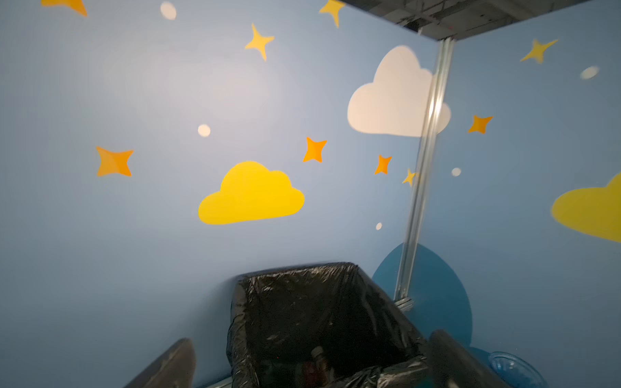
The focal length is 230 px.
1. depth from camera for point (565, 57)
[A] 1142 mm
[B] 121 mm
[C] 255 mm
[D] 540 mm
[D]
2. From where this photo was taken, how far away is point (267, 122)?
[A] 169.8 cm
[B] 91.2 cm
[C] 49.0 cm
[C]
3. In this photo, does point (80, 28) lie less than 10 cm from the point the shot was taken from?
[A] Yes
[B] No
[B]
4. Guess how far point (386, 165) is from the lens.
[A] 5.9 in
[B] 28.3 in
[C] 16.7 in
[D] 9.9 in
[B]
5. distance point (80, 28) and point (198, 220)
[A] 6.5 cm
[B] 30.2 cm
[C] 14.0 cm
[B]
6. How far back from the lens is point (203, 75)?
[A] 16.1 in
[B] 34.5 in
[A]
